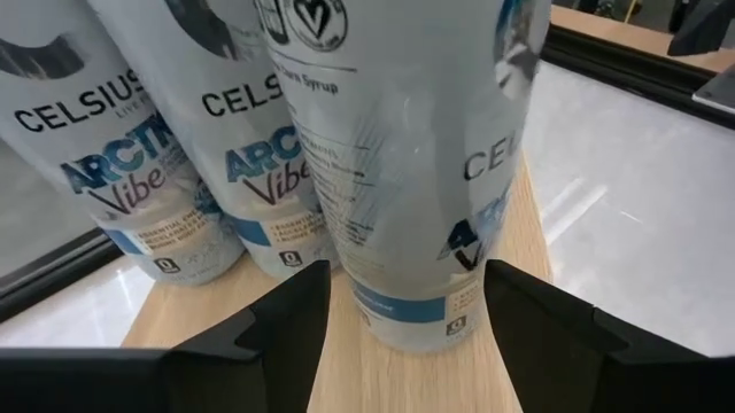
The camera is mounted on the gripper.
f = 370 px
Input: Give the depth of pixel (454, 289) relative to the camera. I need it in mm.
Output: 115 millimeters
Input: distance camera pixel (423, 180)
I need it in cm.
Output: 8.1 centimeters
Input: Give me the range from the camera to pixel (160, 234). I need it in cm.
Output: 15.4 centimeters
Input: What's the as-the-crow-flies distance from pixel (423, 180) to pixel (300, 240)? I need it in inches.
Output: 3.4 inches
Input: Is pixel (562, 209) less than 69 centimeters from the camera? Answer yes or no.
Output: yes
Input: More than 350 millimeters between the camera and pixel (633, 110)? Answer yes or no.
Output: yes
